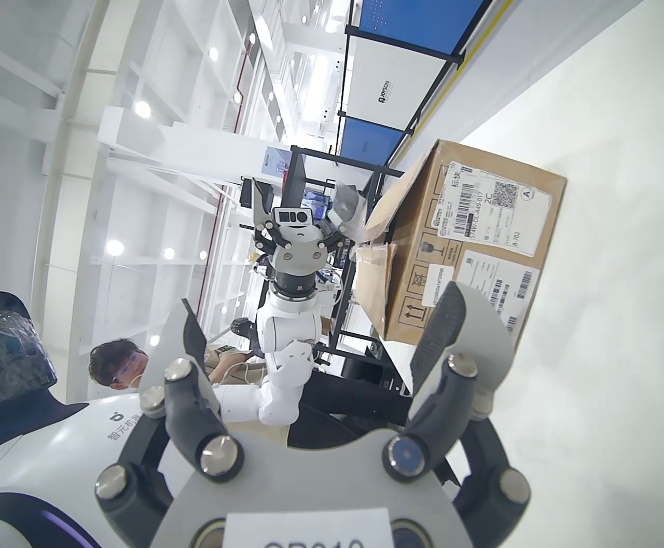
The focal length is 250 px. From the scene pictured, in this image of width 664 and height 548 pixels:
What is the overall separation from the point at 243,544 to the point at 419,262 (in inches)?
11.44

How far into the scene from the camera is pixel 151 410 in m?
0.071

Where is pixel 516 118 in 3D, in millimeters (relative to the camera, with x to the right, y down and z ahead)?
(311, -251, 395)

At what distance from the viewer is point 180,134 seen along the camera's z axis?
3842 millimetres

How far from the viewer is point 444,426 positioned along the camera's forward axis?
0.063 m

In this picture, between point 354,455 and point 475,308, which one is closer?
point 354,455

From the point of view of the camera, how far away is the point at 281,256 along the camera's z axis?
0.320 m

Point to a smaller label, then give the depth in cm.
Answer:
(492, 279), 29.8 cm

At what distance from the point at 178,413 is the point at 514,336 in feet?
1.181

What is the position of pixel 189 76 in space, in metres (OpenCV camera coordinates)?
(-2.392, -3.301, 4.051)

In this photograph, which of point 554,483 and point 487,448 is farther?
point 554,483

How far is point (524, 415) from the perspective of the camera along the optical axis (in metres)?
0.259

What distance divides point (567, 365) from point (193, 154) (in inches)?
189.30

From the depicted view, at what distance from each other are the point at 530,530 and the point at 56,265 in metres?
4.855

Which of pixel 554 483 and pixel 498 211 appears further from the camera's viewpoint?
pixel 498 211

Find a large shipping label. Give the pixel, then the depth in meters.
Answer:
[492,207], 0.291 meters

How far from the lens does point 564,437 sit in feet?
0.688

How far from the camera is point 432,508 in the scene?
4.9 cm

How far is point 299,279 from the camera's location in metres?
0.349

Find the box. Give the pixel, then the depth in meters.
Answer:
(405, 271), 0.301 meters
